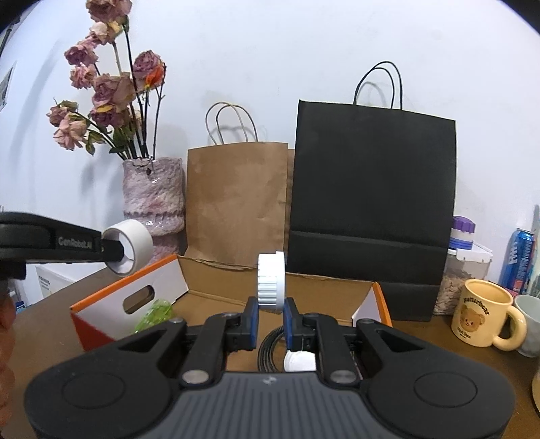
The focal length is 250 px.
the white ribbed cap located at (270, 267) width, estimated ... 1.4 centimeters
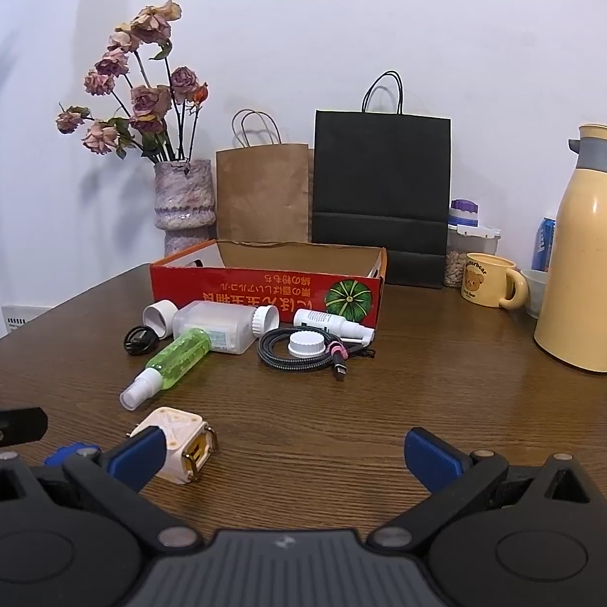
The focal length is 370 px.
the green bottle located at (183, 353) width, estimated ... 3.2 centimeters
